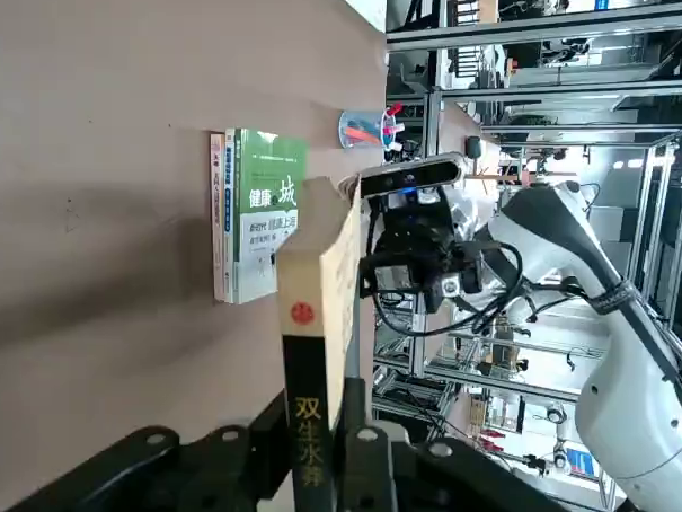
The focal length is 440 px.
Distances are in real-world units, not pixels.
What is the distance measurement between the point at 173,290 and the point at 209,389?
0.563 ft

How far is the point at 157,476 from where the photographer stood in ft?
0.310

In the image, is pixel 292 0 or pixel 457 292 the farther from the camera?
pixel 292 0

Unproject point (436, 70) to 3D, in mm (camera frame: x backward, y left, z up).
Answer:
(-1729, -381, 737)

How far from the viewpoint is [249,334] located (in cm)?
70.9

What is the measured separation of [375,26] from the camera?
3.491ft

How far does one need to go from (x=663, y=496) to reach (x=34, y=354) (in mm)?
631

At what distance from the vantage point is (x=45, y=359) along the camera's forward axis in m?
0.410

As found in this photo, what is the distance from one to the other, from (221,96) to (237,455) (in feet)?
1.898

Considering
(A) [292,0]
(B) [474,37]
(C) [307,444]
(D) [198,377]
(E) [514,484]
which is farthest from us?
(B) [474,37]

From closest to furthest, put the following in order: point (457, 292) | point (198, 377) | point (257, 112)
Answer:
1. point (457, 292)
2. point (198, 377)
3. point (257, 112)

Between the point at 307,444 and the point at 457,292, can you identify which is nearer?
the point at 307,444

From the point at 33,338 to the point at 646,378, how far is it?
23.82 inches

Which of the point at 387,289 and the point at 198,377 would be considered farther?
the point at 198,377

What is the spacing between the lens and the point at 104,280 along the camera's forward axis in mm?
459

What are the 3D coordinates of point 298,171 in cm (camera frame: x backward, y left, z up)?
(-70.8, 6.9, 13.5)

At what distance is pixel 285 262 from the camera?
0.098 meters

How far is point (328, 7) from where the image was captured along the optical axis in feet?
2.745

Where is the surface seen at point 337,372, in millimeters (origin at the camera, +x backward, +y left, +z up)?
(-118, 1, -31)

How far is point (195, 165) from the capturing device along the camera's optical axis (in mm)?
563

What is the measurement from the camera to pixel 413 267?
40.0 centimetres

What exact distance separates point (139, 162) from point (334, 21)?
56.5 centimetres

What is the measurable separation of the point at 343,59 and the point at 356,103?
109 mm
